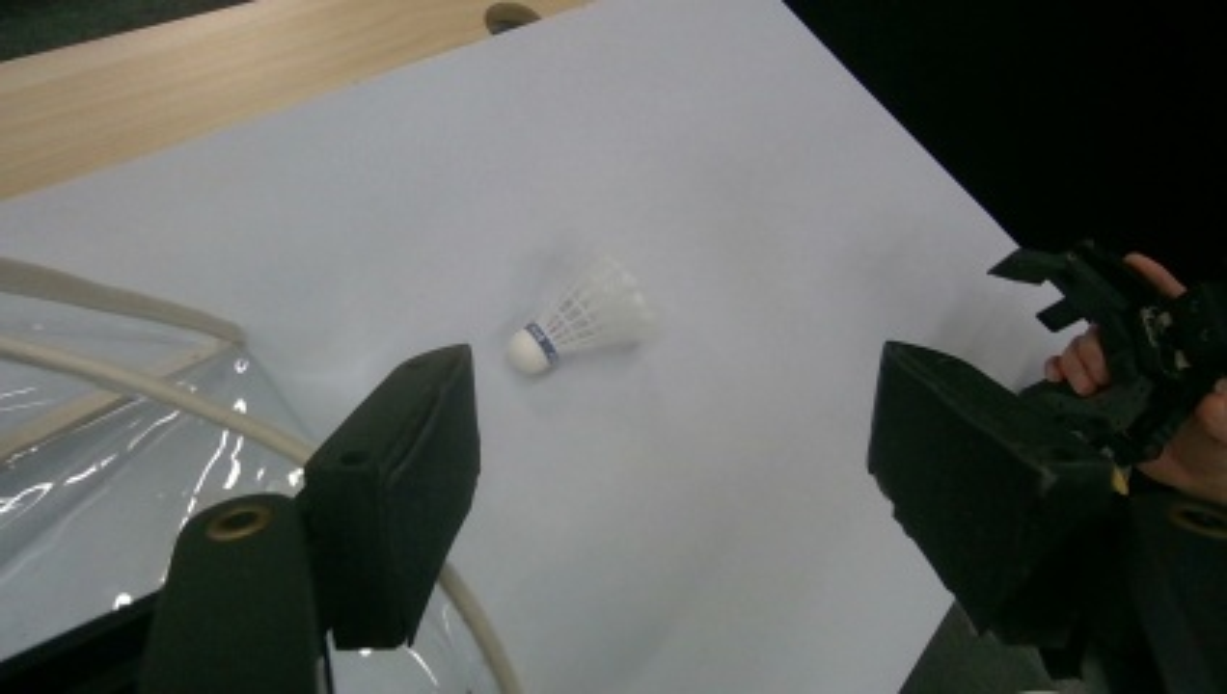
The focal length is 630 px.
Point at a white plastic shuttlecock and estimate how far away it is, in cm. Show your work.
Pixel: (597, 313)
Edges: (542, 372), (634, 284)
Apparent size = √((634 − 542)² + (372 − 284)²) = 127 px
Physical size ≈ 7.1 cm
Distance from the camera = focal length × physical size ÷ apparent size = 630 × 7.1 ÷ 127 = 35.2 cm
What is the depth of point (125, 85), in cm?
36.9
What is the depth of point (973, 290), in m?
0.515
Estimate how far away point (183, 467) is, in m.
0.289
